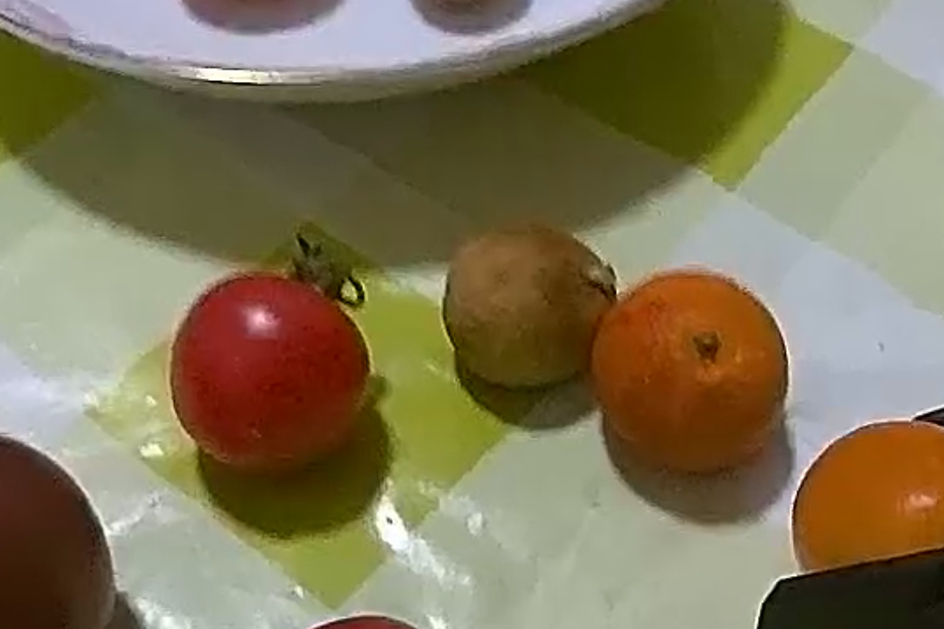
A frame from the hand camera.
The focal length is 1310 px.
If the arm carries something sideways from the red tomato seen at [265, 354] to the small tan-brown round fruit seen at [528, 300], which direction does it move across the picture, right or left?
right

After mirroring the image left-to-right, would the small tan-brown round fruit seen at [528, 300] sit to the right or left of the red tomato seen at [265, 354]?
left

